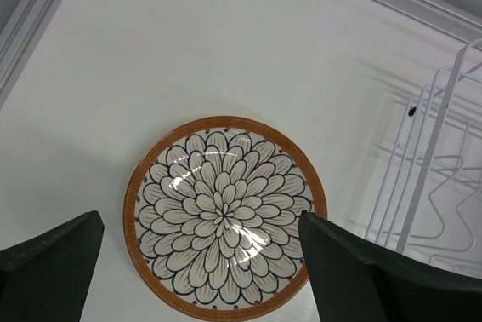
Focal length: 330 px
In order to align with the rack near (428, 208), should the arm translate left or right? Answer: right
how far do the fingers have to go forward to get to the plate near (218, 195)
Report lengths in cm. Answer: about 13.2 cm
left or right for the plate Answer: right
